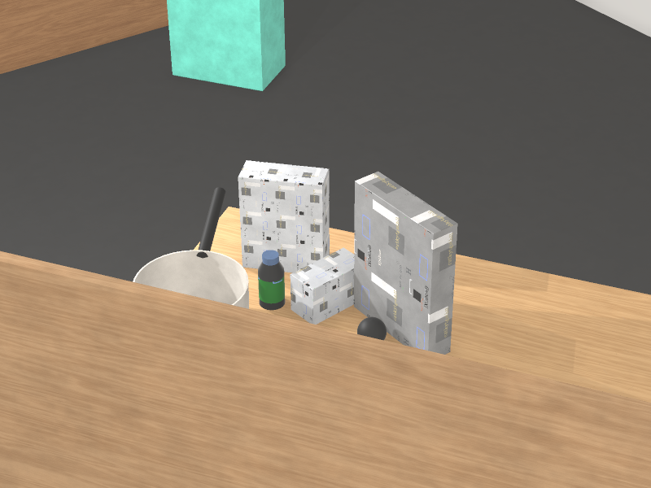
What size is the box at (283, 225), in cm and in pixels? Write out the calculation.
Physical span ≈ 19.8 cm
Edge pixels: (283, 164), (283, 266)
Span in pixels = 266 − 164 = 102 px
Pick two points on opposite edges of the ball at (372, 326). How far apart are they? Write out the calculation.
Physical span ≈ 4.8 cm
Edge pixels: (359, 324), (386, 330)
Span in pixels = √((386 − 359)² + (330 − 324)²) = 28 px
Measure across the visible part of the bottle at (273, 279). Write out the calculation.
Physical span ≈ 4.7 cm
Edge pixels: (258, 279), (284, 279)
Span in pixels = 284 − 258 = 26 px
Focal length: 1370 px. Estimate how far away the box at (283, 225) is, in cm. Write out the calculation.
Depth = focal length × physical span ÷ span in pixels = 1370 × 19.8 ÷ 102 = 265.9 cm
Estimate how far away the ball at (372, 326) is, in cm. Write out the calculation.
Depth = focal length × physical span ÷ span in pixels = 1370 × 4.8 ÷ 28 = 234.9 cm
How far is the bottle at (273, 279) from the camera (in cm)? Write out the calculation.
Depth = focal length × physical span ÷ span in pixels = 1370 × 4.7 ÷ 26 = 247.7 cm
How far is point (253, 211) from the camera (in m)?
2.510
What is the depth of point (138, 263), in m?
4.179
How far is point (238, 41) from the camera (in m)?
5.005
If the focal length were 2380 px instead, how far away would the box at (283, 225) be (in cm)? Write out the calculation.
Depth = focal length × physical span ÷ span in pixels = 2380 × 19.8 ÷ 102 = 462.0 cm
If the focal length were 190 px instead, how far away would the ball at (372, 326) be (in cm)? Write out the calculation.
Depth = focal length × physical span ÷ span in pixels = 190 × 4.8 ÷ 28 = 32.6 cm
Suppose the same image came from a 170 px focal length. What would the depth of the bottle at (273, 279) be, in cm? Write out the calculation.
Depth = focal length × physical span ÷ span in pixels = 170 × 4.7 ÷ 26 = 30.7 cm
